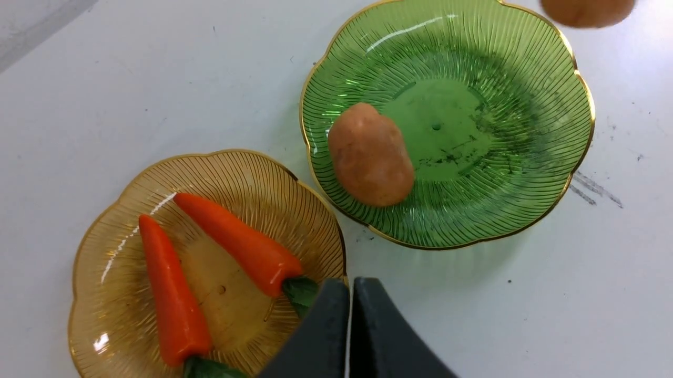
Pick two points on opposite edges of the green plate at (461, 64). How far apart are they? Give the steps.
Real size ~ 24.9 cm
Edge pixels: (301, 124), (593, 124)
Size in the image = 593 - 301 = 292 px
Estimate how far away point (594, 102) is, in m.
0.441
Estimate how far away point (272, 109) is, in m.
0.488
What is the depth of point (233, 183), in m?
0.445
